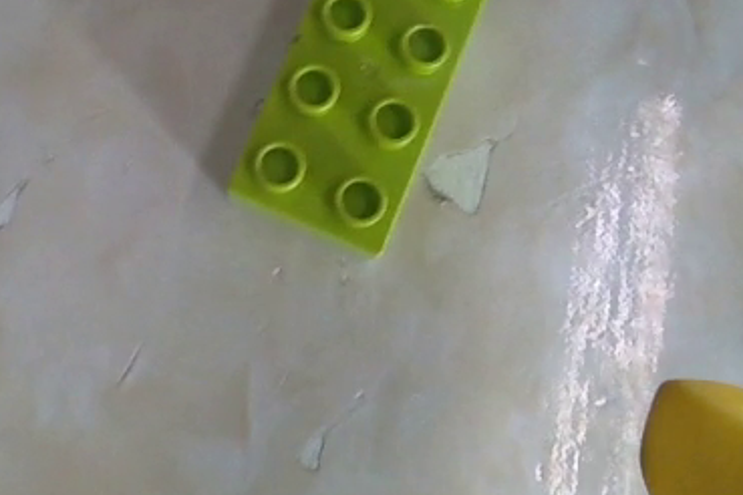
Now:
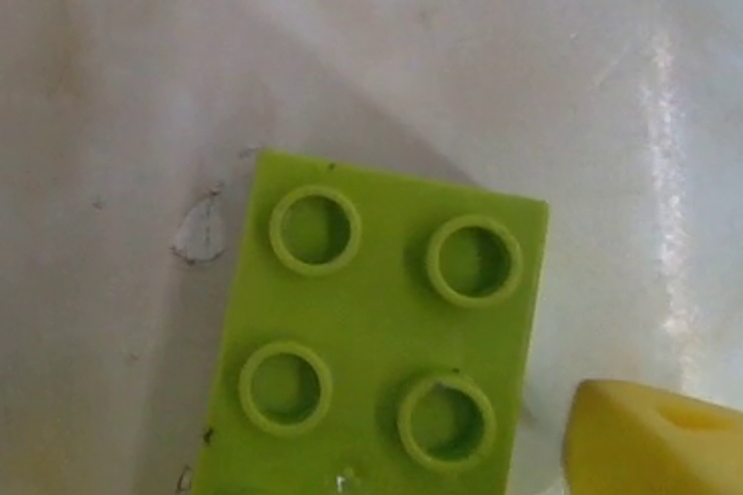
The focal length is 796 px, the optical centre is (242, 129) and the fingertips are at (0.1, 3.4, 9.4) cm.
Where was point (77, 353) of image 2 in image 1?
[211, 25]
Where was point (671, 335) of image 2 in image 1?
[550, 79]
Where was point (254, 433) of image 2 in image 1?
[325, 34]
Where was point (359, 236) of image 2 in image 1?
out of view
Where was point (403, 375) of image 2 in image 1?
[409, 21]
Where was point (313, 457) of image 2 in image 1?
[353, 51]
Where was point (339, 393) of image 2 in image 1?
[374, 22]
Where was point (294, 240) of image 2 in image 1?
out of view
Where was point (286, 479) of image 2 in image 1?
[337, 58]
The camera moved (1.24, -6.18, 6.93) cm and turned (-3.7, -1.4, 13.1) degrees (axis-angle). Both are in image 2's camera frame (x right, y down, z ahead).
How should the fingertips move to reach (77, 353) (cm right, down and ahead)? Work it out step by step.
Same point in image 1: (211, 25)
Lens distortion: small
Corrected for the turn = (211, 25) rotated by (3.7, 1.4, -13.1) degrees = (201, -20)
Parallax in y = -20 − 353 = -373 px
Pixels from centre = -20 − 129 = -149 px
Depth = (focal length × move down − pixels from centre × move ahead) ÷ parallax = (796 × (-6.18) − (-149) × 6.93) ÷ (-373) = (-4919.28 − (-1032.57)) ÷ (-373) = -3886.71 ÷ (-373) = 10.4 cm
Right of the camera = (x − centre x) × depth ÷ focal length = (77 − 242) × 10.4 ÷ 796 = -2.2 cm
Down from the camera = (y − centre y) × depth ÷ focal length = (353 − 129) × 10.4 ÷ 796 = 2.9 cm
From the fingertips = (right, down, depth) − fingertips = (-2.2, 2.9, 10.4) − (0.1, 3.4, 9.4) = (-2.3, -0.5, 1.0) cm
Would closing now pinch that exact spot? maybe
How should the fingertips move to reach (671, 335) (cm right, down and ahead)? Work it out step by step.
Same point in image 1: (550, 79)
Lens distortion: small
Corrected for the turn = (550, 79) rotated by (3.7, 1.4, -13.1) degrees = (550, -45)
Parallax in y = -45 − 335 = -380 px
Pixels from centre = -45 − 129 = -174 px
Depth = (focal length × move down − pixels from centre × move ahead) ÷ parallax = (796 × (-6.18) − (-174) × 6.93) ÷ (-380) = (-4919.28 − (-1205.82)) ÷ (-380) = -3713.46 ÷ (-380) = 9.8 cm
Right of the camera = (x − centre x) × depth ÷ focal length = (671 − 242) × 9.8 ÷ 796 = 5.3 cm
Down from the camera = (y − centre y) × depth ÷ focal length = (335 − 129) × 9.8 ÷ 796 = 2.5 cm
From the fingertips = (right, down, depth) − fingertips = (5.3, 2.5, 9.8) − (0.1, 3.4, 9.4) = (5.2, -0.9, 0.4) cm
Would closing now pinch that exact spot? no
